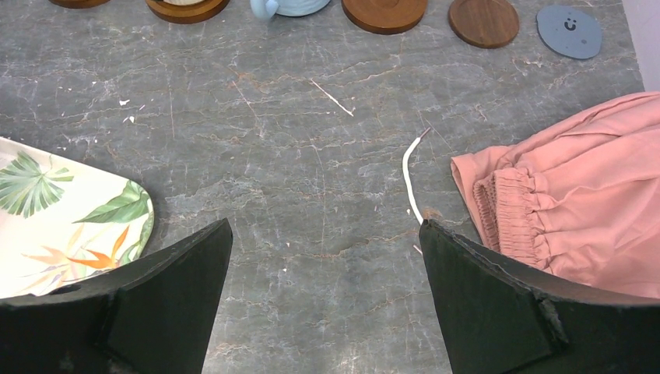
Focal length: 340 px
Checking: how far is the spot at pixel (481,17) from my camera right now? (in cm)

42.4cm

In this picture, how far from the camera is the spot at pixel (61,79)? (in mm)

379mm

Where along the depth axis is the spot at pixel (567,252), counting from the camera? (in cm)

28.6cm

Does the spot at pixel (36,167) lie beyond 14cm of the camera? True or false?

True

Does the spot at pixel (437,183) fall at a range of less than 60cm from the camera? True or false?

True

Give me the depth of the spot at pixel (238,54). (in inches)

15.7in

